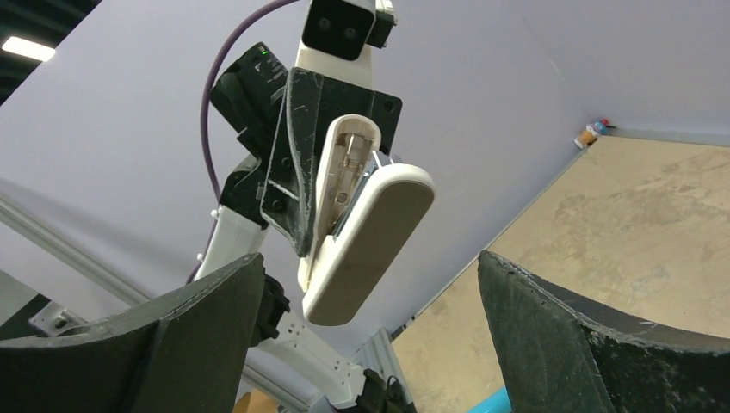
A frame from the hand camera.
Is the distance from the camera to the surface at (599, 311) greater than the distance to the surface at (671, 38)?
no
Is the distance from the camera to the surface at (406, 254) greater than the distance to the surface at (310, 61)?
yes
Is the distance from the camera to the surface at (383, 174) greater than the distance to the surface at (444, 192)?
no
Please report the distance between the lens and the surface at (406, 91).
Somewhere near 822 mm.
Report the point-to-point distance between the surface at (310, 61) and the surface at (383, 174).
I get 150 mm.
how far away is the surface at (406, 91) from the surface at (599, 311)
Roughly 790 mm in a straight line.
